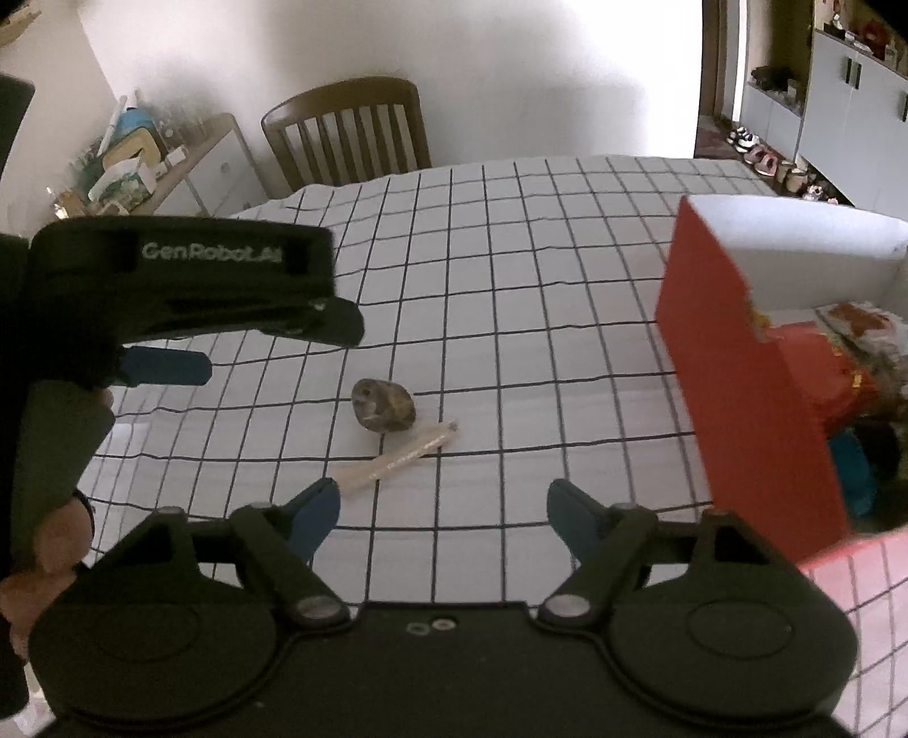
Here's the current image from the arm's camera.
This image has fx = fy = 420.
Would a person carrying the red box at [749, 364] over to the round snack have to move it toward the right or the left side of the photo?
left
Is the round snack supposed to come closer to the camera or go farther from the camera to get to the red box at [749, 364]?
closer
Is a finger opening of 3.7 inches too small for the round snack?
no
